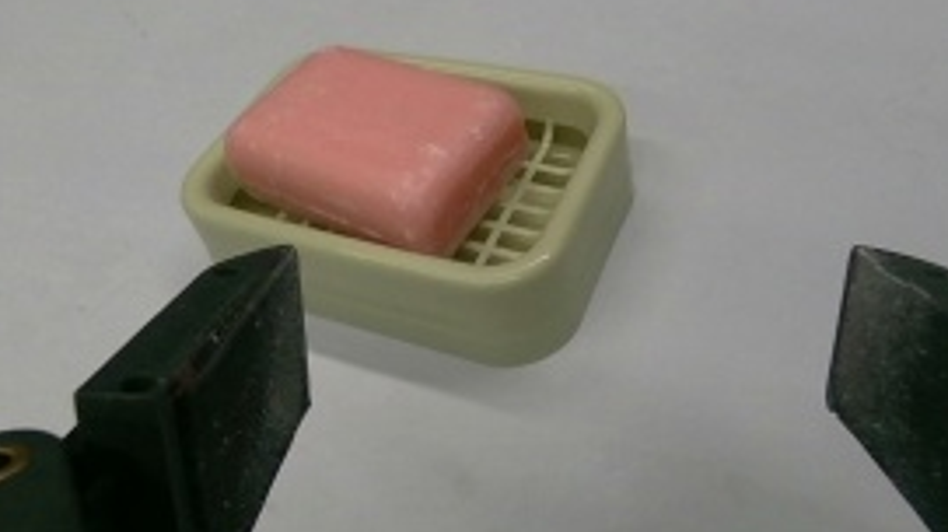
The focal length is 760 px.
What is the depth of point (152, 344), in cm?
7.5
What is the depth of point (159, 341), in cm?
7.6
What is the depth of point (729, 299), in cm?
20.9
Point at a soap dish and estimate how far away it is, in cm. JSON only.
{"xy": [487, 302], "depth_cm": 18.8}
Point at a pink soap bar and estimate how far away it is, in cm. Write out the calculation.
Position in the image: (376, 145)
Edge pixels: (243, 114), (504, 181)
Size in pixels = sqrt((504 - 243)**2 + (181 - 114)**2) = 269 px
Real size ~ 7.9 cm
Depth = focal length * real size / size in pixels = 760 * 7.9 / 269 = 22.3 cm
